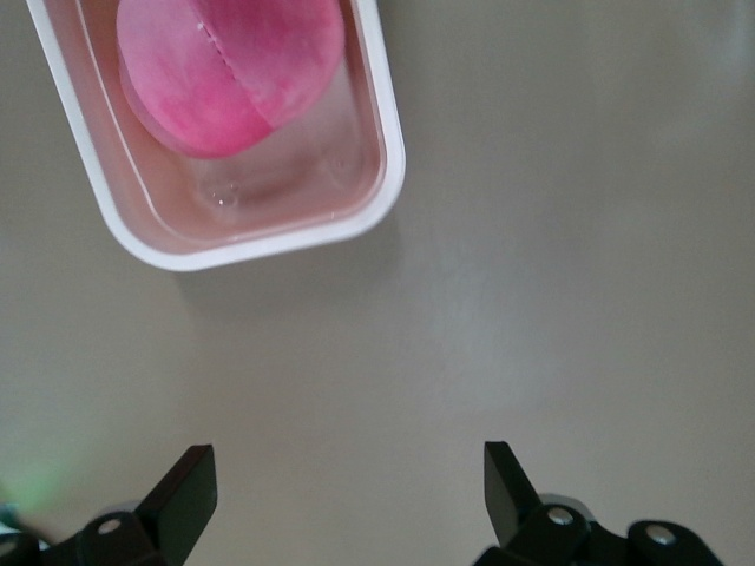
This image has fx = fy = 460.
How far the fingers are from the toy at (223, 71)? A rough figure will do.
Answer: 29 centimetres
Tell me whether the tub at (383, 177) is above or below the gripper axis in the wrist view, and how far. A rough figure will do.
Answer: 12 centimetres up
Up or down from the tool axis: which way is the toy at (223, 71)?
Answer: up
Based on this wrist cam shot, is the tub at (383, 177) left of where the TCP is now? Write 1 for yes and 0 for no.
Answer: 0
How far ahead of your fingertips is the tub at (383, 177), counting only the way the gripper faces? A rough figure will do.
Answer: 19 centimetres
